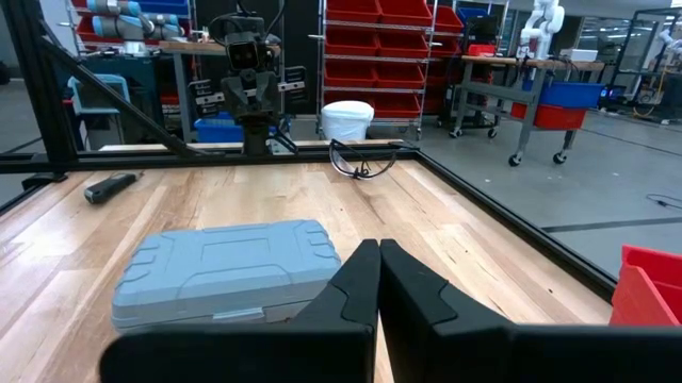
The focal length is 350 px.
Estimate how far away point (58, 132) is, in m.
0.636
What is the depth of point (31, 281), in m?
0.360
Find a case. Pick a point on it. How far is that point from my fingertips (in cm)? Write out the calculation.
Where the fingertips would meet: pixel (375, 252), depth ≈ 10.9 cm
Case: pixel (227, 265), depth ≈ 32.8 cm
Forward = object depth − fingertip depth = 32.8 − 10.9 = 21.9 cm
Right of the fingertips ≈ -12.0 cm
Down from the fingertips ≈ 5.0 cm
Total distance = √(forward² + right² + down²) = √(21.9² + (-12.0)² + 5.0²) = 25.5 cm
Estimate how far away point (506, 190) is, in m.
2.668
